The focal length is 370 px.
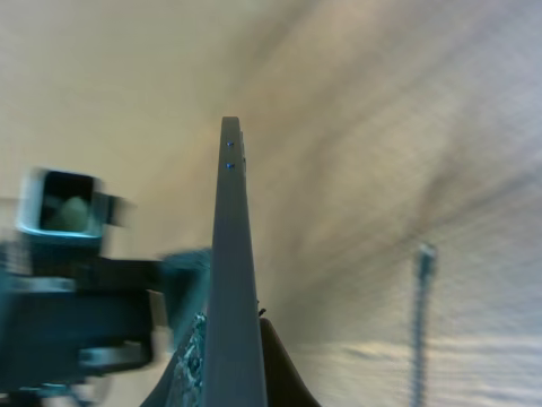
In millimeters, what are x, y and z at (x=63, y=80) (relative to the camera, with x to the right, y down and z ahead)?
(-278, -165, 467)

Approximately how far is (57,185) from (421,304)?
0.964 feet

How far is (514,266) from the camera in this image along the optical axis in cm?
26.4

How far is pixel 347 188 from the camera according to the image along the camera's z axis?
0.382m

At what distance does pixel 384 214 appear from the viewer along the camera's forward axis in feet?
1.135

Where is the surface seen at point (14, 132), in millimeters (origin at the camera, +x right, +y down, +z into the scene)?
(-409, -112, 548)

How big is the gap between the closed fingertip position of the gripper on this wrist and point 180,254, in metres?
0.153

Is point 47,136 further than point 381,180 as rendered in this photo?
Yes

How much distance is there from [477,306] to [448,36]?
0.693 ft

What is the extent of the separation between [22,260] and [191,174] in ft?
1.599

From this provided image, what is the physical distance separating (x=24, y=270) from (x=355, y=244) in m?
0.284

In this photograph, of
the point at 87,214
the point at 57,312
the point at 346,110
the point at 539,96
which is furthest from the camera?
the point at 346,110

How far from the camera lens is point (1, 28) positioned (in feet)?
1.233

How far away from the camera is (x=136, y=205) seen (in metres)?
0.935

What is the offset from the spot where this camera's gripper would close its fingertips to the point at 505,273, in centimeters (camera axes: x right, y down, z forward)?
(17.1, 1.4, 17.4)

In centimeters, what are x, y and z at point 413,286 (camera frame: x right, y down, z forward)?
(12.1, 7.1, 32.2)

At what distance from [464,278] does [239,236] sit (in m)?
0.257

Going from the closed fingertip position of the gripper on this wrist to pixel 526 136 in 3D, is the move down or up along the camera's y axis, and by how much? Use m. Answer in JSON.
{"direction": "up", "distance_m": 0.080}

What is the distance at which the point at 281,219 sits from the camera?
46.3cm

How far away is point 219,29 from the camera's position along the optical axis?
44.6cm

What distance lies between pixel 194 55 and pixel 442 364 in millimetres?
439

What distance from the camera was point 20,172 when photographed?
66.5 centimetres

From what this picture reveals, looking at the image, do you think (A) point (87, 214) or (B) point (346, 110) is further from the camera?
(B) point (346, 110)

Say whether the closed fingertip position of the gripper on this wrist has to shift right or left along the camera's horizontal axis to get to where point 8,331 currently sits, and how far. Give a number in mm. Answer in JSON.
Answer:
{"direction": "left", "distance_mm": 125}

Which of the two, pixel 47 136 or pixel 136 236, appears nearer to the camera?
pixel 47 136

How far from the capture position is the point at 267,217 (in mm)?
487

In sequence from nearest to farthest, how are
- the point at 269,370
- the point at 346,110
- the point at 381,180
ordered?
the point at 269,370 < the point at 381,180 < the point at 346,110
